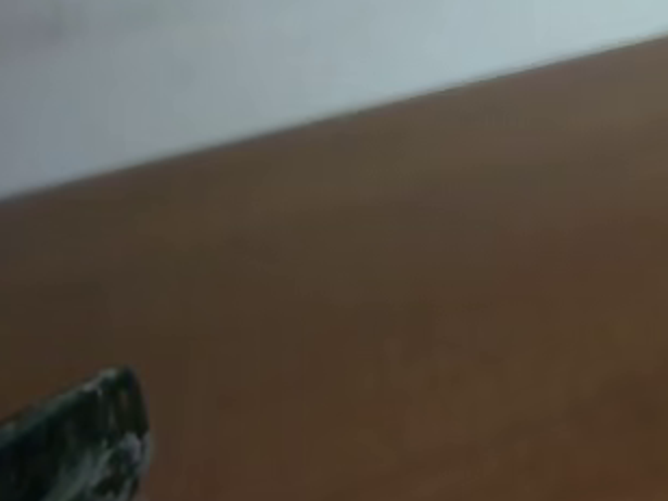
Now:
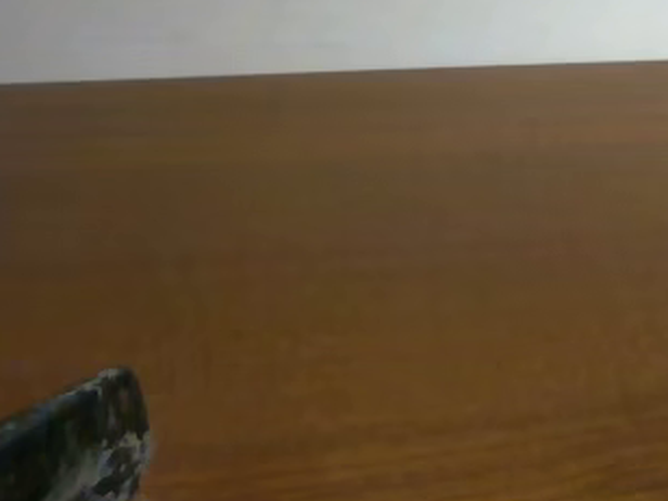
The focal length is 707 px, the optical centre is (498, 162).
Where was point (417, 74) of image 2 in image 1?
[338, 120]
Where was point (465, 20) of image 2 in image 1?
[374, 57]
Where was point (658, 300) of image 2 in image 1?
[598, 299]
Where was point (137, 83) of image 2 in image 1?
[58, 188]
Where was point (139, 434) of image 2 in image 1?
on the gripper
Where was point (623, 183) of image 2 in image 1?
[552, 187]
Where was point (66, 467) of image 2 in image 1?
on the gripper
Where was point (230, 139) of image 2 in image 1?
[157, 227]
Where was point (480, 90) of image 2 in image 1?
[402, 122]
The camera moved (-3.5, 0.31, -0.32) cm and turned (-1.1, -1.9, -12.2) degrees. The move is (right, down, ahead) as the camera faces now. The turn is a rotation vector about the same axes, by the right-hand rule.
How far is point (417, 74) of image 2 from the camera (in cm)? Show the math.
Match in image 1: (338, 120)
Lens distortion: small
With the camera's turn undone = (338, 120) rotated by (1.1, 1.9, 12.2) degrees = (376, 77)
Parallax in x = 376 - 417 = -41 px
Pixels from centre = 376 - 498 = -122 px
Depth = (focal length * move right - pixels from centre * move ahead) / parallax = (707 * (-3.5) - (-122) * (-0.32)) / (-41) = (-2474.5 - 39.04) / (-41) = -2513.54 / (-41) = 61.3 cm
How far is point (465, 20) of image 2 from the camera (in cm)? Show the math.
Match in image 1: (374, 57)
Lens distortion: small
With the camera's turn undone = (374, 57) rotated by (1.1, 1.9, 12.2) degrees = (424, 22)
Parallax in x = 424 - 465 = -41 px
Pixels from centre = 424 - 498 = -74 px
Depth = (focal length * move right - pixels from centre * move ahead) / parallax = (707 * (-3.5) - (-74) * (-0.32)) / (-41) = (-2474.5 - 23.68) / (-41) = -2498.18 / (-41) = 60.9 cm
